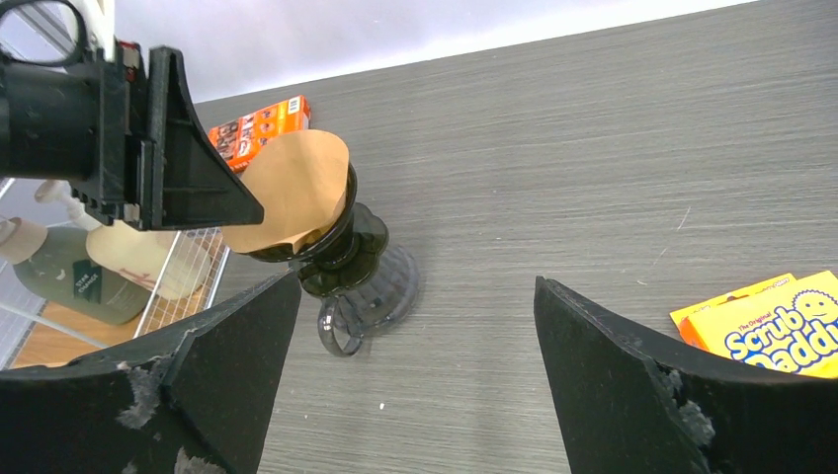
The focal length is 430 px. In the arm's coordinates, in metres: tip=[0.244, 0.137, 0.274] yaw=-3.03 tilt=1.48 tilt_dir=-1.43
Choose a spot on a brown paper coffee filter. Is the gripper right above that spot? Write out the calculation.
Brown paper coffee filter: at (294, 173)
Where the gripper would land: (521, 427)
Gap right in the picture ≈ -0.125 m
Gap up in the picture ≈ 0.156 m
Picture right, in the arm's axes = (cos(yaw), sin(yaw)) = (cos(-3.03), sin(-3.03)) = (-0.994, -0.111)
Picture up, in the arm's axes = (-sin(yaw), cos(yaw)) = (0.111, -0.994)
Move = gap right × picture right + gap up × picture up = -0.125 × (-0.994, -0.111) + 0.156 × (0.111, -0.994) = (0.142, -0.141) m
Goal = tip + move = (0.244, 0.137) + (0.142, -0.141) = (0.386, -0.004) m
Length of the move = √(0.142² + (-0.141)²) = 0.200 m
Lined up (within 0.02 m)? 0.200 ≥ 0.02, so no
